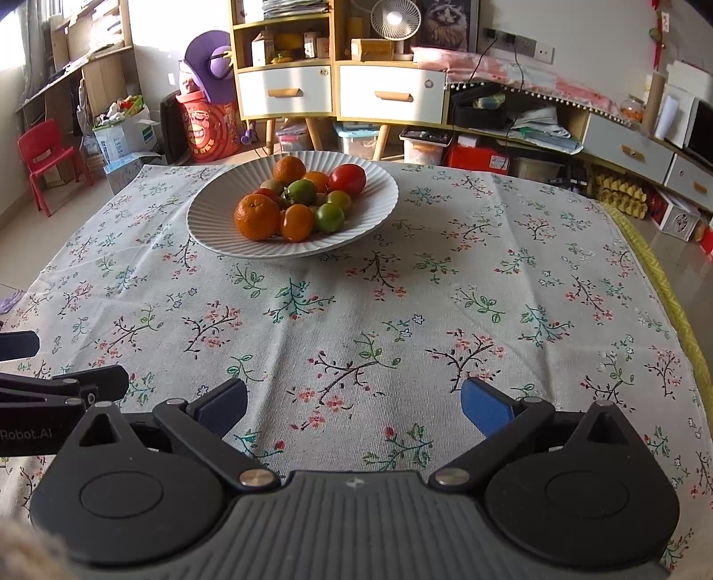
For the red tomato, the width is 1.4 inches.
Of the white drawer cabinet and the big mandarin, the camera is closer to the big mandarin.
